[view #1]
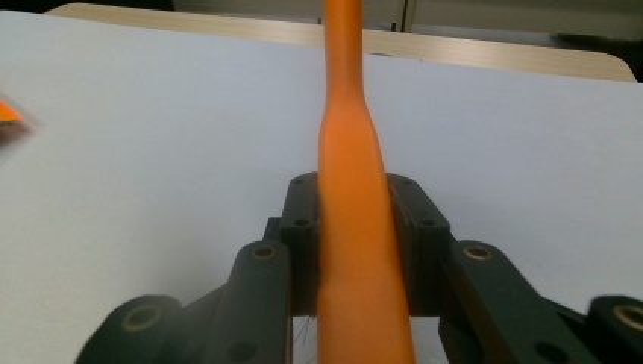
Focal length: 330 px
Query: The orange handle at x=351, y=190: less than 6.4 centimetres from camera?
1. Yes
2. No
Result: 2
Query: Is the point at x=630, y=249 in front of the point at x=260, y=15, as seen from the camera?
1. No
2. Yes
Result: 2
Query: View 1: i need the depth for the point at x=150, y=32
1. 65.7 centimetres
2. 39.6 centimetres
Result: 2
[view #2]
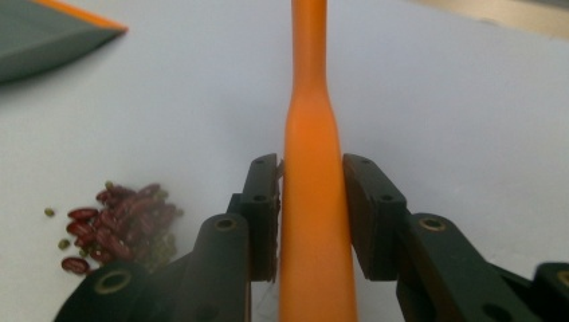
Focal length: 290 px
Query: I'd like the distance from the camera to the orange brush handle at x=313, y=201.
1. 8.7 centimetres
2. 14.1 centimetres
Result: 1
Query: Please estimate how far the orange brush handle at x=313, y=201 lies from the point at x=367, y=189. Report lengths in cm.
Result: 1.6 centimetres
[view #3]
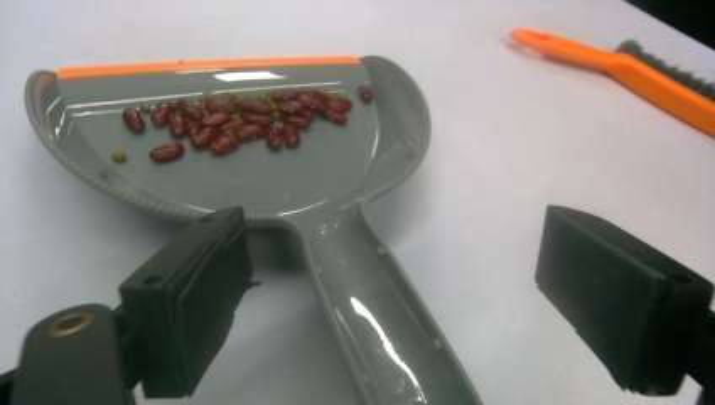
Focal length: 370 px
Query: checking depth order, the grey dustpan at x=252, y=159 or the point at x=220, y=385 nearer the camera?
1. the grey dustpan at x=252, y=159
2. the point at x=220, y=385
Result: 2
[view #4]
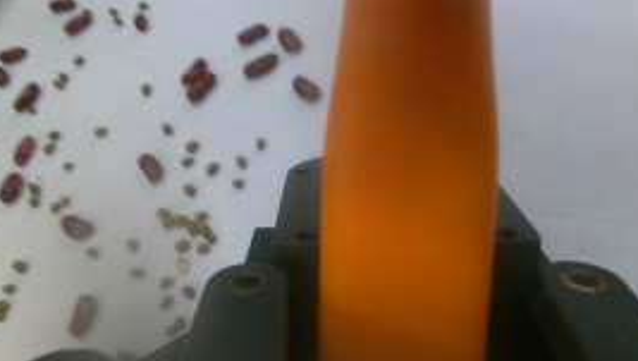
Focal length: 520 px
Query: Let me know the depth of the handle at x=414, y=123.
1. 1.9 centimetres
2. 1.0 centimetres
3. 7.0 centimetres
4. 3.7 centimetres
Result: 3
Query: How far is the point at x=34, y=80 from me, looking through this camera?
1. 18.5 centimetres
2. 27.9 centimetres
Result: 2
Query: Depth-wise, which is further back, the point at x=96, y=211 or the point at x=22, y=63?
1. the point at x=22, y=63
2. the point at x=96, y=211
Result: 1
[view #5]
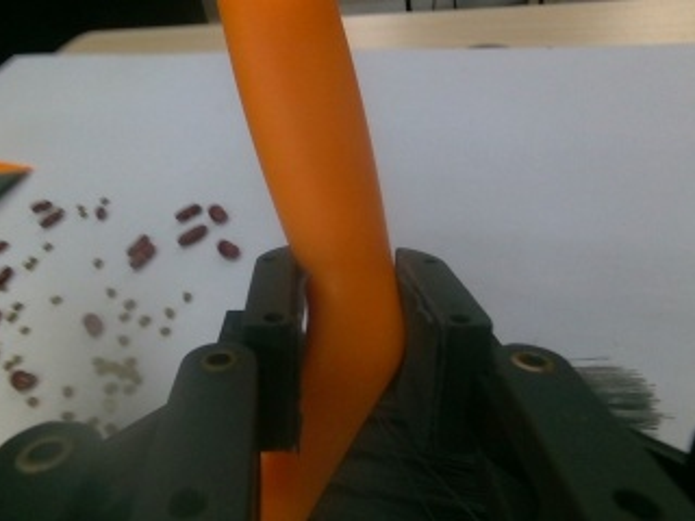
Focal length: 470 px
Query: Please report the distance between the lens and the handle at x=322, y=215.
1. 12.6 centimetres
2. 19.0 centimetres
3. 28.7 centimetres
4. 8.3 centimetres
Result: 4
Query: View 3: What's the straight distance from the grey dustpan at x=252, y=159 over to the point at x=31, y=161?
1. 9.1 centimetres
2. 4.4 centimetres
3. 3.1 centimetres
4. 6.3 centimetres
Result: 1
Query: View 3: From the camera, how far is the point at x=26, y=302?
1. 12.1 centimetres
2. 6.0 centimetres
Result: 1
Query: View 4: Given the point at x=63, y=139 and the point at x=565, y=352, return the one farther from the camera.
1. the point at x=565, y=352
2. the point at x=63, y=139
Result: 2
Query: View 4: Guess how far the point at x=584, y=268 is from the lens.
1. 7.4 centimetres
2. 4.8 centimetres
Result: 1
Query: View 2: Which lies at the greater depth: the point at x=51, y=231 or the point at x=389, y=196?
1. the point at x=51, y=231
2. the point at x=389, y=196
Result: 1
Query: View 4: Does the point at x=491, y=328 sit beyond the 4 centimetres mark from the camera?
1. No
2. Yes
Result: 2
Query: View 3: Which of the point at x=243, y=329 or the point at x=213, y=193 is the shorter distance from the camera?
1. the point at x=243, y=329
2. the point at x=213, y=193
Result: 1
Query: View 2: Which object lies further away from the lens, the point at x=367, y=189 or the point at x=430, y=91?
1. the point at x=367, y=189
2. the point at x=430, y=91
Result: 2
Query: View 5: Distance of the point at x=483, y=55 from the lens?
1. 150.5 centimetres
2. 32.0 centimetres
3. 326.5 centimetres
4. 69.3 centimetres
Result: 2
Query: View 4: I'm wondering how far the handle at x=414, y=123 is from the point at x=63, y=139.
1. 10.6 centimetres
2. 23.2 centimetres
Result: 2
